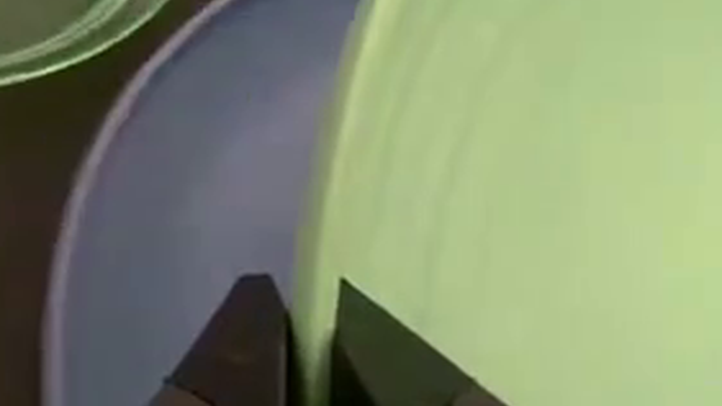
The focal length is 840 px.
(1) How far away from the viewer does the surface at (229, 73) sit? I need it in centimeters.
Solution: Approx. 21.2 centimeters
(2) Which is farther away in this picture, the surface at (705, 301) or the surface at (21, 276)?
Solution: The surface at (21, 276)
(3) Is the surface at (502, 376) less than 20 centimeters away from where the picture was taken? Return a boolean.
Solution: True
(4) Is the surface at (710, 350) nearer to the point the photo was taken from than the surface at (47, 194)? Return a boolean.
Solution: True
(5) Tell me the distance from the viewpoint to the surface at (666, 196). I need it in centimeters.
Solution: Approx. 14.9 centimeters
